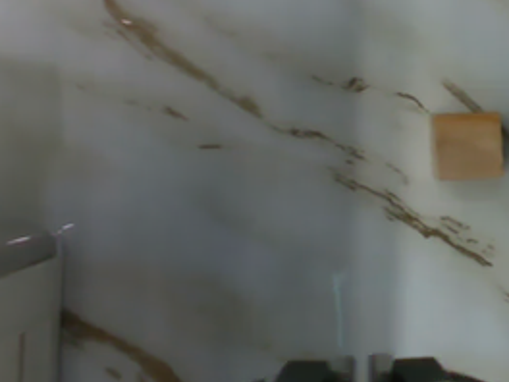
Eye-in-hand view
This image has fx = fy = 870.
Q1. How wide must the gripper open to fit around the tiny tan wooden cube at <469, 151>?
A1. 31mm

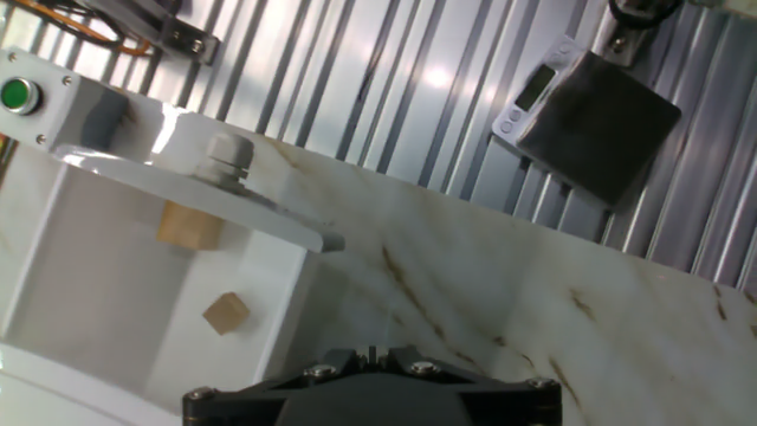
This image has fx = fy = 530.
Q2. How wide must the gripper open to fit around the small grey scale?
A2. 122mm

